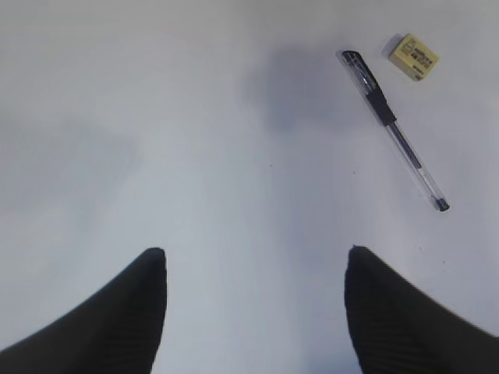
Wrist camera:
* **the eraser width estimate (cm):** 3.3
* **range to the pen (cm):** 31.3
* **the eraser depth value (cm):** 30.5
